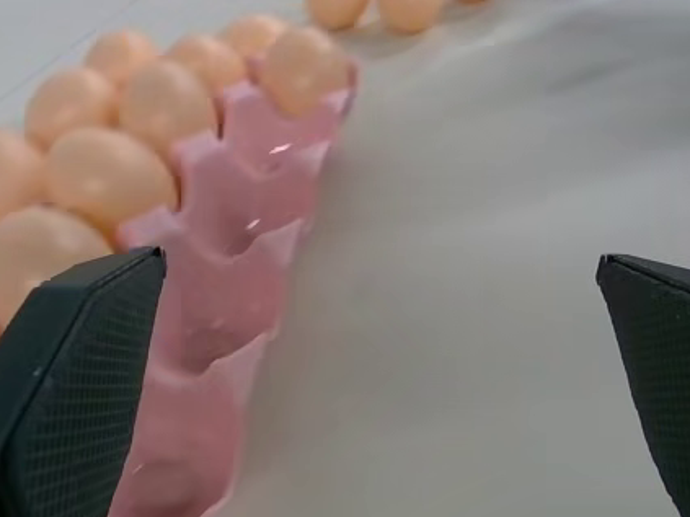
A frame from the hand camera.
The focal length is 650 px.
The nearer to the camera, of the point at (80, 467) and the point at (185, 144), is the point at (80, 467).
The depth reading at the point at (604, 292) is 10.4 centimeters.
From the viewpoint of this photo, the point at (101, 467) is 7.6 centimeters away.
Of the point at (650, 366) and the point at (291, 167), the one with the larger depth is the point at (291, 167).
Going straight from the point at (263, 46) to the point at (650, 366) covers 22.6 centimeters.
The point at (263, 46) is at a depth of 27.3 centimeters.
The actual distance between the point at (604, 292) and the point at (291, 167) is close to 13.3 centimeters.
